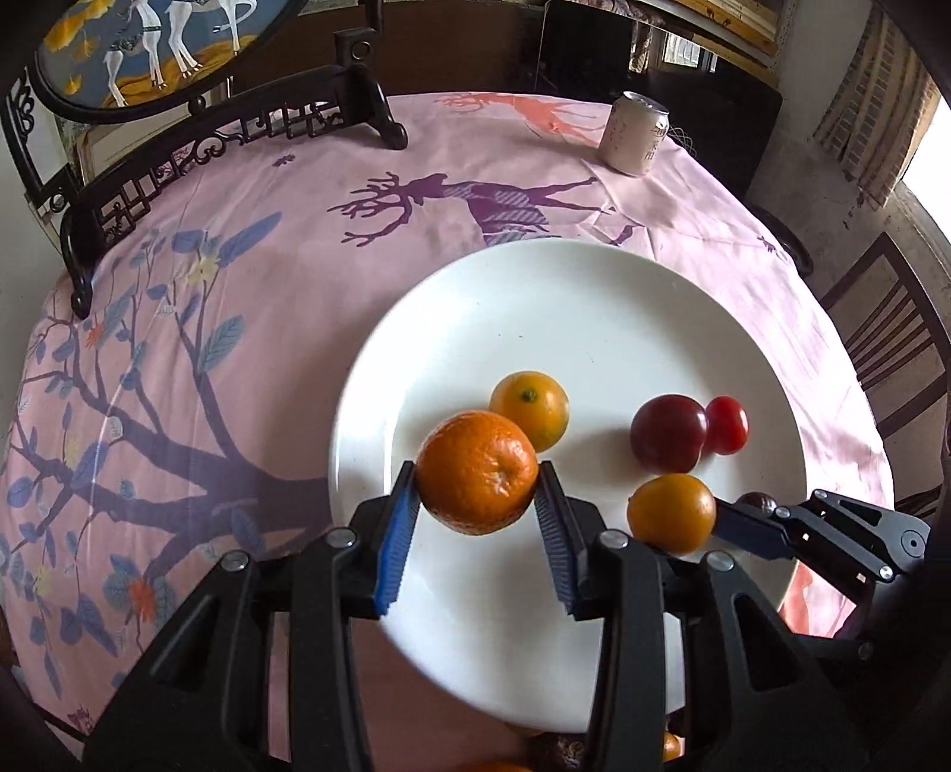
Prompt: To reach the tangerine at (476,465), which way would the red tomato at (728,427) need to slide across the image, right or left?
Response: left

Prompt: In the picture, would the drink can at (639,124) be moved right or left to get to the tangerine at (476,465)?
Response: left

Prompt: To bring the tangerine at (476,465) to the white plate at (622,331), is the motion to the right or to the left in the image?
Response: right

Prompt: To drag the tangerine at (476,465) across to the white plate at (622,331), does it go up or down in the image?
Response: up

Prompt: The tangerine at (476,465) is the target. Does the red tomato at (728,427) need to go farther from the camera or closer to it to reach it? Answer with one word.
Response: closer

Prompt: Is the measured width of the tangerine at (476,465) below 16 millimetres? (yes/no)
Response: no

